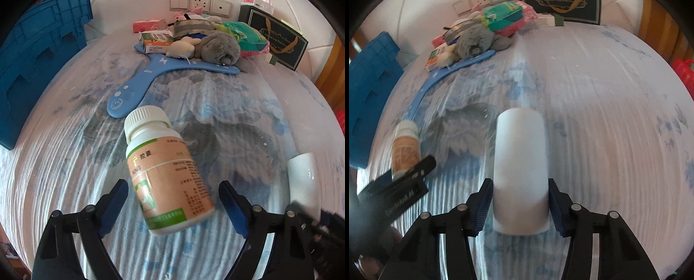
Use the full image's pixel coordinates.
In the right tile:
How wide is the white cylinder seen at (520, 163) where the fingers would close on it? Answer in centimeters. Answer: 4.5 centimetres
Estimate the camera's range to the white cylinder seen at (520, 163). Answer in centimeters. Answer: 9.9 centimetres
